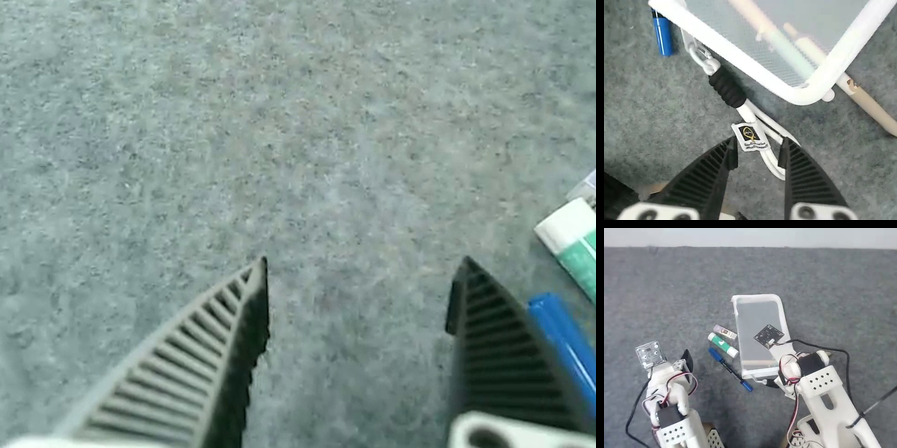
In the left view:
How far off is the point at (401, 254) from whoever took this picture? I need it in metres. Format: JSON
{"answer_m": 0.178}

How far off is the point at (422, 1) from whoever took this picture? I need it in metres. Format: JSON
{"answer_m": 0.229}

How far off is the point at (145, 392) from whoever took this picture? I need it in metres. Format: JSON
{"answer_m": 0.089}

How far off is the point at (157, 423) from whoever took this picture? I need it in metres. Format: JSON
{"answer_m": 0.083}

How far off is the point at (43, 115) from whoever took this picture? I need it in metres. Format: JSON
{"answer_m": 0.209}

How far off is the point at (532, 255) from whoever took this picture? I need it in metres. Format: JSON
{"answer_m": 0.176}

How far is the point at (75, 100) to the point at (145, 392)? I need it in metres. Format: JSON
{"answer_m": 0.158}

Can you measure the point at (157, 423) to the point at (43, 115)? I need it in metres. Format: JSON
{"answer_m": 0.165}

